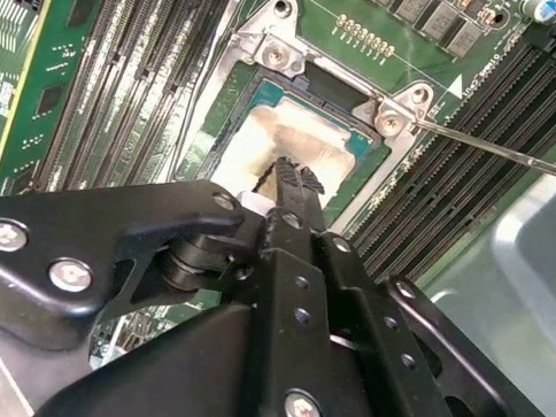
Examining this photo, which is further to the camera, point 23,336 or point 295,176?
point 295,176

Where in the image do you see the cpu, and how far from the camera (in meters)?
(287, 133), 0.159 meters

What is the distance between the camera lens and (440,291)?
0.203 metres

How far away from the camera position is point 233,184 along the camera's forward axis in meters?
0.169

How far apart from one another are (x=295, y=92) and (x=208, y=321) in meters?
0.097

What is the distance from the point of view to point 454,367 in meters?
0.104

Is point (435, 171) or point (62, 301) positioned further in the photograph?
point (435, 171)

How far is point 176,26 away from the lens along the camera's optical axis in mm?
144

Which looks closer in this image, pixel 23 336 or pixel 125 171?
pixel 23 336

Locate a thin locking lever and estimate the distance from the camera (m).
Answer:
(511, 155), 0.120 m

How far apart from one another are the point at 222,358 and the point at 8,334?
0.032m

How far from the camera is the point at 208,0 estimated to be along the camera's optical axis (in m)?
0.140

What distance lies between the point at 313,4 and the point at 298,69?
2.0cm

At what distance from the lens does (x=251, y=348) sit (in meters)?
0.075

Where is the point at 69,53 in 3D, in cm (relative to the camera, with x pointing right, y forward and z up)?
(-6.3, 13.4, 4.7)

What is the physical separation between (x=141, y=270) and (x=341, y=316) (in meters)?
0.046

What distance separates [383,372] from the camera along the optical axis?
0.266 feet

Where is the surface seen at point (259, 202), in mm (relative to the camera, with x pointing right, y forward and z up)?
(-6, 140, 2)

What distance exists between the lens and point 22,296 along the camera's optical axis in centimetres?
6.1
